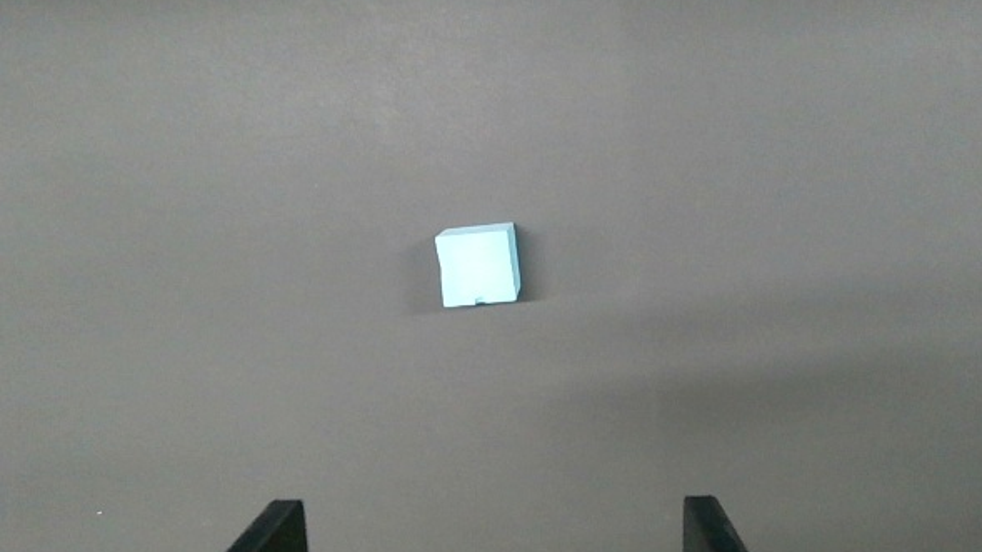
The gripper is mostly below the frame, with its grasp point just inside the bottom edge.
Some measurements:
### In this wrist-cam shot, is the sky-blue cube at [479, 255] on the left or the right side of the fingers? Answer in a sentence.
The answer is left.

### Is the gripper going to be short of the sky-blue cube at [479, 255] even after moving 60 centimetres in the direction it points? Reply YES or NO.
NO.

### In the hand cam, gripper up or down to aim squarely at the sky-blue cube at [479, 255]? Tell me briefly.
Up, in the camera frame.

